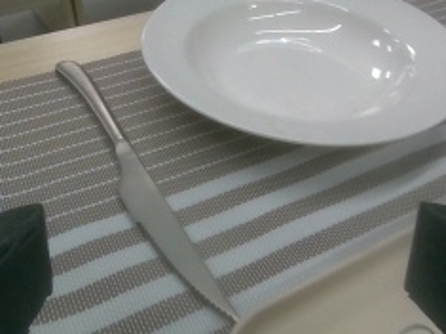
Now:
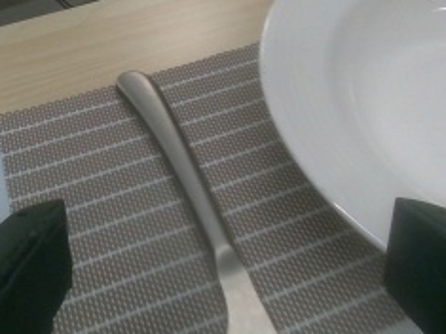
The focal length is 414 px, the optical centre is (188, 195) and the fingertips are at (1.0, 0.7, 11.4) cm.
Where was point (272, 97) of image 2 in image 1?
[152, 65]
